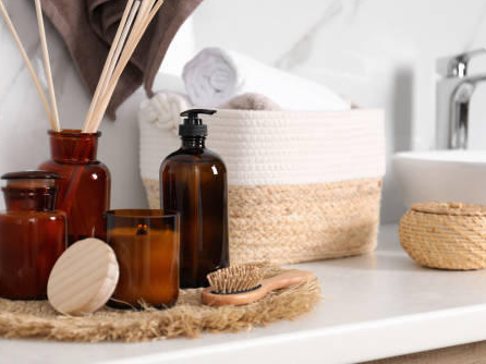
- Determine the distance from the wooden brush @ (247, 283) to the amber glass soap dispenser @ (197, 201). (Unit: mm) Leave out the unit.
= 117
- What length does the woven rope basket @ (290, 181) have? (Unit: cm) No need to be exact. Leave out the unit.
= 31
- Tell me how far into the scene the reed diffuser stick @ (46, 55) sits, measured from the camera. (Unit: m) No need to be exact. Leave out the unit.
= 1.21
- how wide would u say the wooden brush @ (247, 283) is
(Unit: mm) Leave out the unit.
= 42
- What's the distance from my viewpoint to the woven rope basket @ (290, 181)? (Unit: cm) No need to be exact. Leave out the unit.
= 132
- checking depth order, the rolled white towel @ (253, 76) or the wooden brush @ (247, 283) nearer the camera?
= wooden brush
